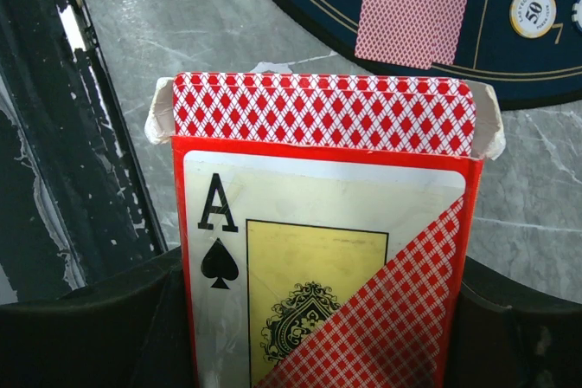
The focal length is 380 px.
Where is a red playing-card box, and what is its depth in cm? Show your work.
Pixel: (297, 127)
Edge pixels: (181, 229), (469, 229)
Size in the image = 469 - 181 = 288 px
Real size ≈ 6.3 cm
Distance = focal length * real size / size in the image = 380 * 6.3 / 288 = 8.3 cm
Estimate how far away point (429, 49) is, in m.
0.301
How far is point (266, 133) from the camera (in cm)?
7.7
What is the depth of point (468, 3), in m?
0.298
